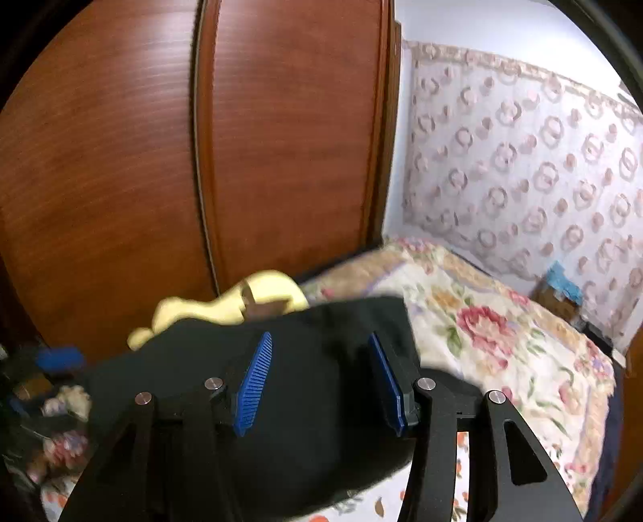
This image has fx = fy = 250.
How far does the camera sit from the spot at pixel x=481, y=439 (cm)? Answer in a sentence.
By my estimate, the spot at pixel x=481, y=439 is 4.8 centimeters from the camera.
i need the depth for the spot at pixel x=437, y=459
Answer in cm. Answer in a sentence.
The distance between the lens and the spot at pixel x=437, y=459 is 4.0 centimeters.
